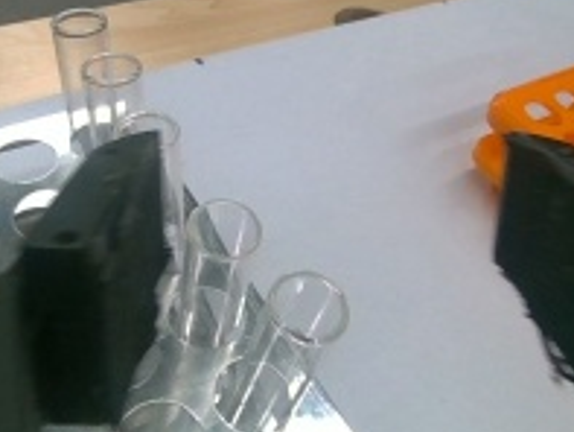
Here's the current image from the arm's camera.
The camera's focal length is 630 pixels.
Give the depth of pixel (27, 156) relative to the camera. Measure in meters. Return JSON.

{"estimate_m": 0.182}

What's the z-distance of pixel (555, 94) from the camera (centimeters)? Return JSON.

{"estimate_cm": 30.3}

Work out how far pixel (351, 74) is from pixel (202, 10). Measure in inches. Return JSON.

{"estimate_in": 5.1}

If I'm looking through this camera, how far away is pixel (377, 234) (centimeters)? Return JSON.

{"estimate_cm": 28.7}

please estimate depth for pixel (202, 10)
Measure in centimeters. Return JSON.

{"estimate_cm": 42.8}

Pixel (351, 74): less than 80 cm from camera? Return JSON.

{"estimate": true}

